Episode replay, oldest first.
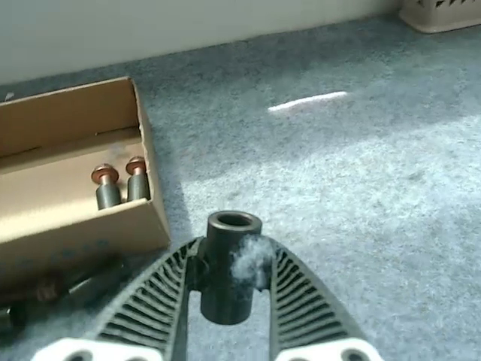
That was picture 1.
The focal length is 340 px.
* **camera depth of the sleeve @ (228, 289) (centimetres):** 11.0
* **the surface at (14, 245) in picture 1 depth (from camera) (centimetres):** 19.7
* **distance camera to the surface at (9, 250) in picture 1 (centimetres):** 19.9
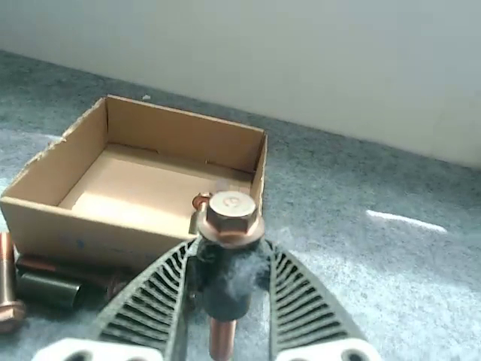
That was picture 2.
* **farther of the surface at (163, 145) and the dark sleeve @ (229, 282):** surface at (163, 145)
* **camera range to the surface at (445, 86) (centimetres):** 40.4
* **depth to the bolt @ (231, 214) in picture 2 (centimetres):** 9.7
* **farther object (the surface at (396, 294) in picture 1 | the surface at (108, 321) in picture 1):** surface at (396, 294) in picture 1
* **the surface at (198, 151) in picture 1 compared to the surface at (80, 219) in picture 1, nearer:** surface at (80, 219) in picture 1
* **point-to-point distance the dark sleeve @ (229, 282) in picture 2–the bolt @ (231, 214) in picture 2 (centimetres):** 2.3
